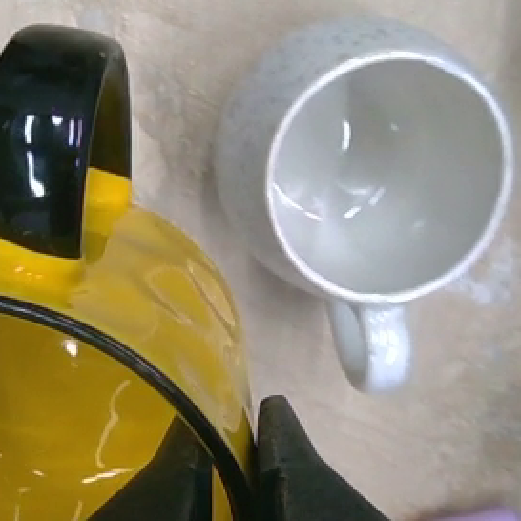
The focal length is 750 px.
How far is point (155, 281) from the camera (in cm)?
12.7
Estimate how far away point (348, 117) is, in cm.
30.0
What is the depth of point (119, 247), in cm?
12.8
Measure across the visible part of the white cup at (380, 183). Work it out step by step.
Real span ≈ 9.4 cm
Opposite edges: (275, 46), (453, 279)
Span in pixels = sqrt((453 - 275)^2 + (279 - 46)^2) = 293 px
